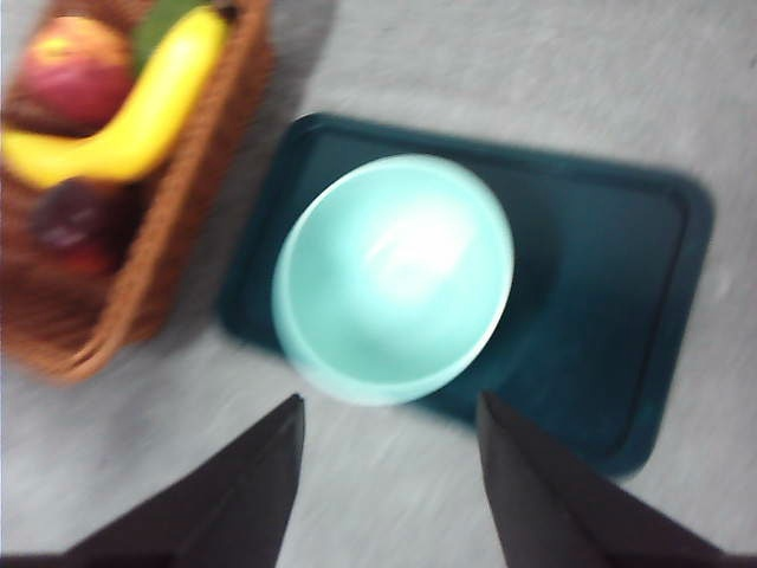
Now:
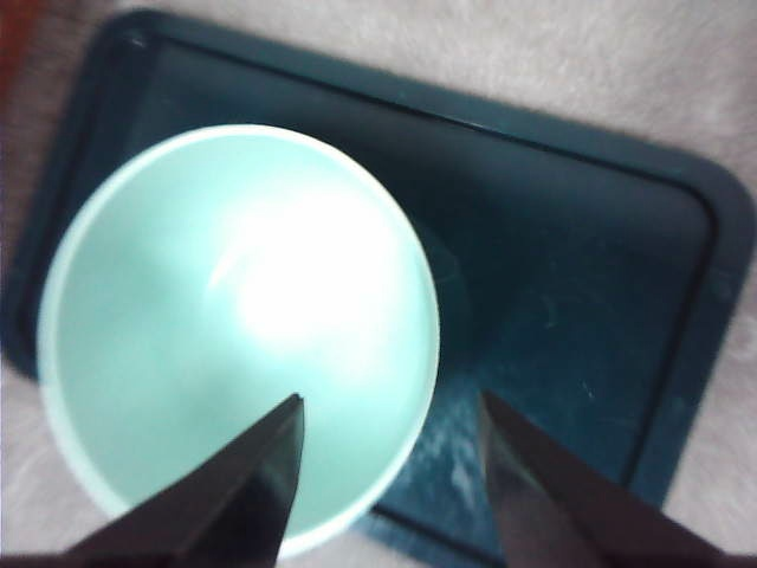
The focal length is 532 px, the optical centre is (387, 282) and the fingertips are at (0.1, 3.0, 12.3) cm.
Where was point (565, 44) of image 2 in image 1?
[583, 113]
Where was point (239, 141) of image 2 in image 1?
[390, 170]
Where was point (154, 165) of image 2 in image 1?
[337, 190]
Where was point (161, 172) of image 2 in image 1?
[342, 194]
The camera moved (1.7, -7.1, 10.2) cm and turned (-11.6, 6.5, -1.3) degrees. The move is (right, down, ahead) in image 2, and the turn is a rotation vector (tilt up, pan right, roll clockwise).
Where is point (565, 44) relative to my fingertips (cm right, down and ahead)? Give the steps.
Same point in image 1: (583, 113)
Lens distortion: small
With the camera's turn undone = (583, 113) rotated by (11.6, -6.5, 1.3) degrees = (536, -2)
Shift in y = -2 - 44 = -46 px
Pixels from centre = -2 - 282 = -284 px
Depth = (focal length × move down - pixels from centre × move ahead) / shift = (532 × (-7.1) - (-284) × 10.2) / (-46) = (-3777.2 - (-2896.8)) / (-46) = -880.4 / (-46) = 19.1 cm
Right of the camera = (x - centre x) × depth / focal length = (565 - 387) × 19.1 / 532 = 6.4 cm
Down from the camera = (y - centre y) × depth / focal length = (44 - 282) × 19.1 / 532 = -8.5 cm
Offset = (right, down, depth) - fingertips = (6.4, -8.5, 19.1) - (0.1, 3.0, 12.3) = (6.3, -11.5, 6.8) cm
If I closed now, would that point be between the fingertips? no
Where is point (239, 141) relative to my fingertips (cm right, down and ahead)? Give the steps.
Same point in image 1: (390, 170)
Lens distortion: small
With the camera's turn undone = (390, 170) rotated by (11.6, -6.5, 1.3) degrees = (331, 49)
Shift in x = 331 - 239 = 92 px
Pixels from centre = 331 - 387 = -56 px
Depth = (focal length × move right - pixels from centre × move ahead) / shift = (532 × 1.7 - (-56) × 10.2) / 92 = (904.4 - (-571.2)) / 92 = 1475.6 / 92 = 16.0 cm
Right of the camera = (x - centre x) × depth / focal length = (239 - 387) × 16.0 / 532 = -4.5 cm
Down from the camera = (y - centre y) × depth / focal length = (141 - 282) × 16.0 / 532 = -4.2 cm
Offset = (right, down, depth) - fingertips = (-4.5, -4.2, 16.0) - (0.1, 3.0, 12.3) = (-4.6, -7.2, 3.7) cm
If I closed now, would that point be between the fingertips? no
